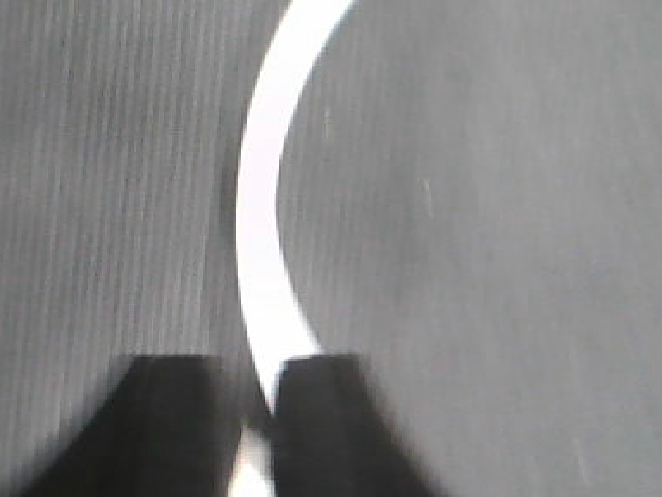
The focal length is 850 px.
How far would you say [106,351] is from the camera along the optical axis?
0.195 meters

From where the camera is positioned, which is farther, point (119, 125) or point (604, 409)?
point (604, 409)

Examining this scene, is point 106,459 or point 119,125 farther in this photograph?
point 119,125

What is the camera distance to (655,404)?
0.211 m

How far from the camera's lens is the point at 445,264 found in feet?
0.663

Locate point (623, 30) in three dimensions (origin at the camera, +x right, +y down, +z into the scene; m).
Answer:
(0.065, -0.049, 0.197)

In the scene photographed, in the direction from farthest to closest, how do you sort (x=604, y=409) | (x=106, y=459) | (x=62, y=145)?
(x=604, y=409) > (x=62, y=145) > (x=106, y=459)

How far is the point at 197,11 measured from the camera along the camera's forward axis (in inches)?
7.30

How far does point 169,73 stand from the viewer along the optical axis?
187mm

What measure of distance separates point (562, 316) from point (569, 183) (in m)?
0.031

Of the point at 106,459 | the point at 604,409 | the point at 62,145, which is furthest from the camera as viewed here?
the point at 604,409

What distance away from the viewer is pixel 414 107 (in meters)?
0.195

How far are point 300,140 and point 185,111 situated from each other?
0.090 feet

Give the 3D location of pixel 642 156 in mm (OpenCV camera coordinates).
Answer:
(70, -21, 202)

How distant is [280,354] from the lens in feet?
0.615

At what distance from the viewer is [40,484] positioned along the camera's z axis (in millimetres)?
83

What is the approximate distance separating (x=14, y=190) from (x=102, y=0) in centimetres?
4.8

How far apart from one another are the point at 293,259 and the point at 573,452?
0.079 meters

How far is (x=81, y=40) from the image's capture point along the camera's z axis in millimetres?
183

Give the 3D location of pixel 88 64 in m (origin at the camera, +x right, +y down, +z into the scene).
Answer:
(-0.054, -0.041, 0.184)

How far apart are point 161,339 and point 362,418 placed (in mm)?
106

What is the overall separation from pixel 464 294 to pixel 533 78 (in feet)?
0.169

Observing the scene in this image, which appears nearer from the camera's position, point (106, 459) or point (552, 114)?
point (106, 459)
